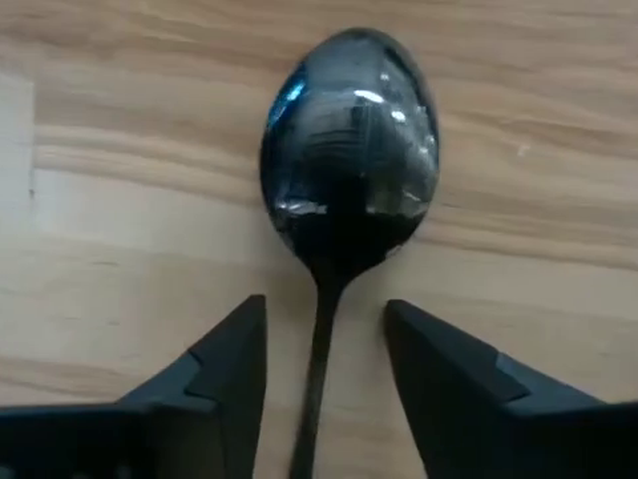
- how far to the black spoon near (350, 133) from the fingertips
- It measures 1.9 in.
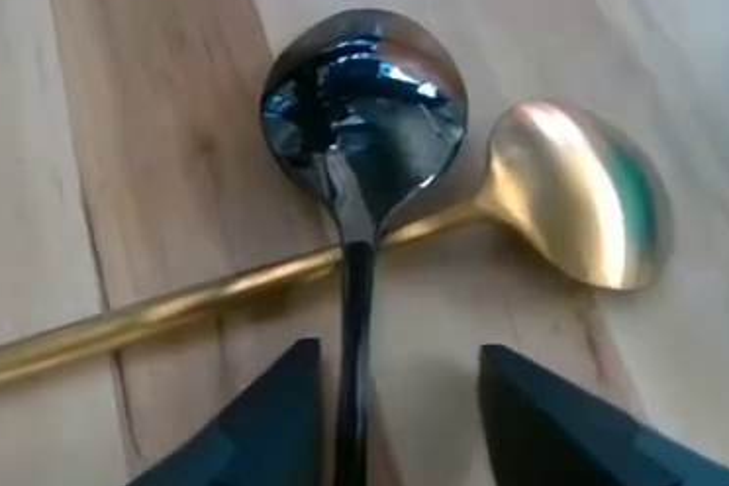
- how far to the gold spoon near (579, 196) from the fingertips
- It measures 1.7 in.
